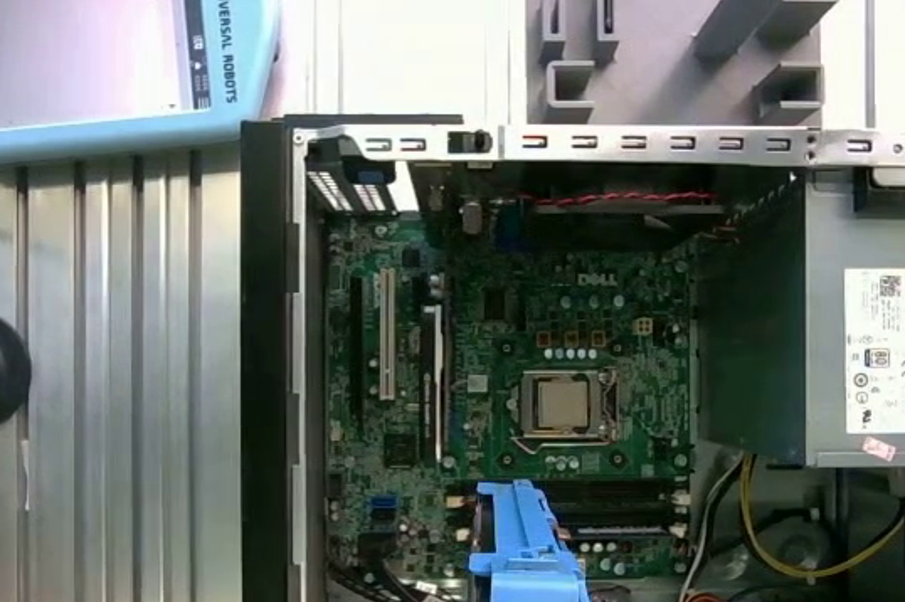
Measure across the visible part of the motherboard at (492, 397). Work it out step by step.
Physical size ≈ 24.3 cm
Edges: (328, 397), (690, 397)
Size in pixels = 690 − 328 = 362 px
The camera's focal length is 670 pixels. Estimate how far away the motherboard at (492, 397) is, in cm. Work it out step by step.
Depth = focal length × physical size ÷ size in pixels = 670 × 24.3 ÷ 362 = 45.0 cm
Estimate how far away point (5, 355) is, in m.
0.45
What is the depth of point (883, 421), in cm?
31.0
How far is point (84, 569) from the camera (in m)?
0.46
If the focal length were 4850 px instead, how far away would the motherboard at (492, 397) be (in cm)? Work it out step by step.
Depth = focal length × physical size ÷ size in pixels = 4850 × 24.3 ÷ 362 = 325.6 cm
